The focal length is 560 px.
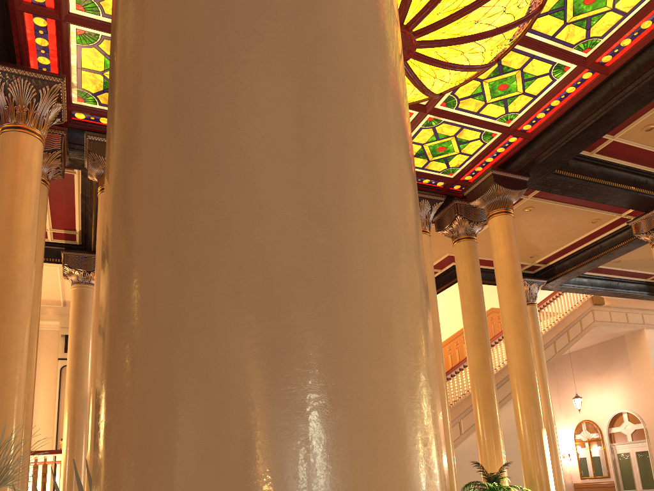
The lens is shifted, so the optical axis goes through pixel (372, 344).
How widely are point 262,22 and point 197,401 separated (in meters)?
0.35

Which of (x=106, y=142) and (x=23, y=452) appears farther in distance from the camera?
(x=23, y=452)

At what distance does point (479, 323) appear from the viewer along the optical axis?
7.89m

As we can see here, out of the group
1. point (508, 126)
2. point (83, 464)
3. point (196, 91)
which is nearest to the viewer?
point (196, 91)

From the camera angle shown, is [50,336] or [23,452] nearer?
[23,452]

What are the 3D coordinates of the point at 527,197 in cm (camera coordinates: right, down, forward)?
(249, -235, 890)

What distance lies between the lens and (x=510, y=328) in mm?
7138

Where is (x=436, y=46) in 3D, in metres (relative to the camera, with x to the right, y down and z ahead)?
(0.53, -2.58, 4.81)

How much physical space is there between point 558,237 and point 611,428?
9.48 metres

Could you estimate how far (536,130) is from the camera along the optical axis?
7.09 m

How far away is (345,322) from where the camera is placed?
0.47 metres

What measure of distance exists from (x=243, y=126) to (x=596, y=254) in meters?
11.6

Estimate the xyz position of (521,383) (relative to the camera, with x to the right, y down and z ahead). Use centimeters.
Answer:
(189, 49, 694)

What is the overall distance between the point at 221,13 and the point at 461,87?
250 inches

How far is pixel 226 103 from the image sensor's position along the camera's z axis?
1.62 ft

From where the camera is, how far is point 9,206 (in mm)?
4786

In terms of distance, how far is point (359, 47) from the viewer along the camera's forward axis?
0.56 m

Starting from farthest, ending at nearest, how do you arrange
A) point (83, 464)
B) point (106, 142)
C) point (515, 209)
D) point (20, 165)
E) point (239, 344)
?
point (515, 209)
point (83, 464)
point (20, 165)
point (106, 142)
point (239, 344)

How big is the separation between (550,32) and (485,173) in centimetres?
208

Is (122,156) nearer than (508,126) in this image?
Yes

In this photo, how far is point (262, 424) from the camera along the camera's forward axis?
1.39ft

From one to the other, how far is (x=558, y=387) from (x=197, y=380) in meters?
20.4

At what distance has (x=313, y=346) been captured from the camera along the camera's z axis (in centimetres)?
45
